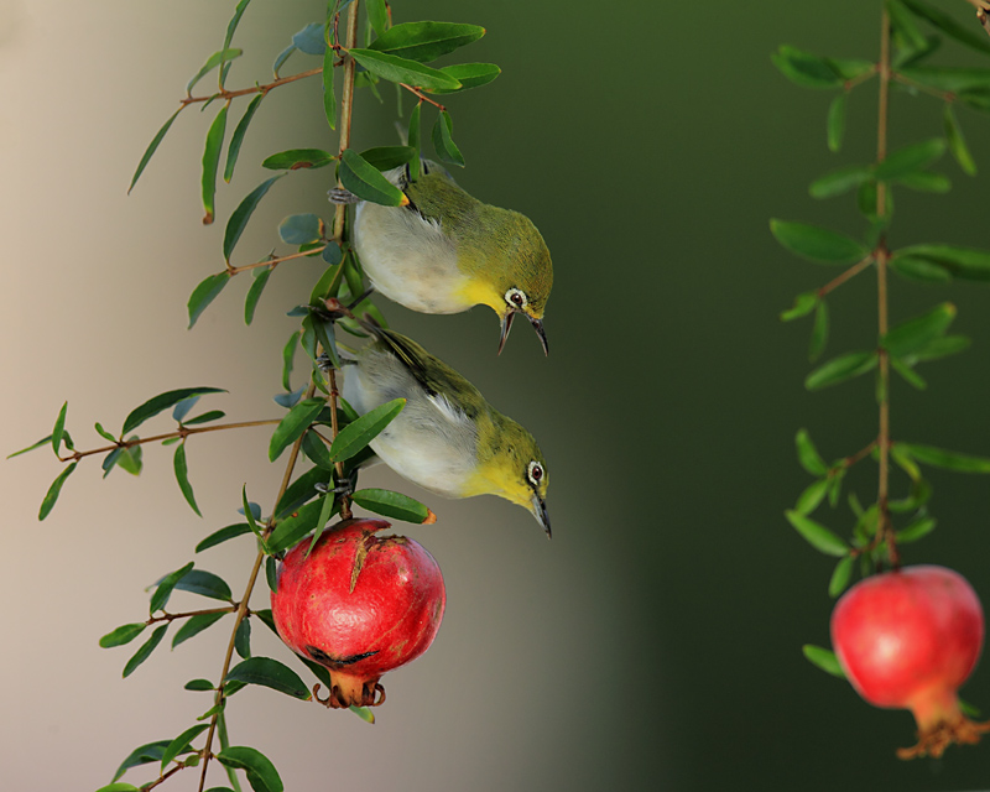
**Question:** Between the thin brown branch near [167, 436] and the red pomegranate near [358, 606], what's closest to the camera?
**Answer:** the red pomegranate

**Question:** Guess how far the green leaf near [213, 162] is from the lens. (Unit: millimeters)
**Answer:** about 373 mm

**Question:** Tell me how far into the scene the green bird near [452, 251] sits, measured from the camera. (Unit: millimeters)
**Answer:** about 408 mm

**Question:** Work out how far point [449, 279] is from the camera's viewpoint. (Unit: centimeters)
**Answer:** about 40.0 cm

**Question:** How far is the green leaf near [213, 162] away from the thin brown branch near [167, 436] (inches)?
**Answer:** about 3.1 in

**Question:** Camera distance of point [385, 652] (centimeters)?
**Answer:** about 32.8 cm

